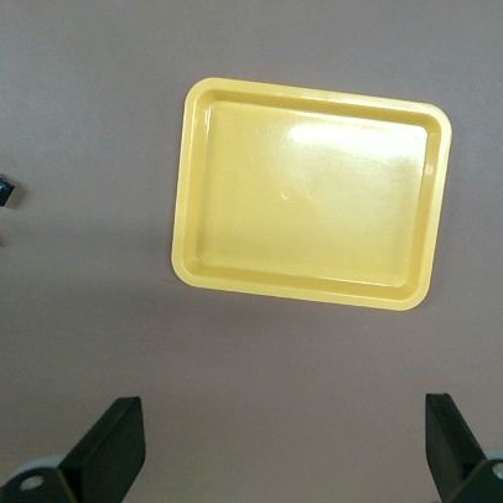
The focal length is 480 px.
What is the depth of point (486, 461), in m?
0.11
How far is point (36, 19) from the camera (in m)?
0.60
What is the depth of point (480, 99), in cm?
61.3
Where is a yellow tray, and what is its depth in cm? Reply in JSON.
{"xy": [309, 198], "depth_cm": 62.9}
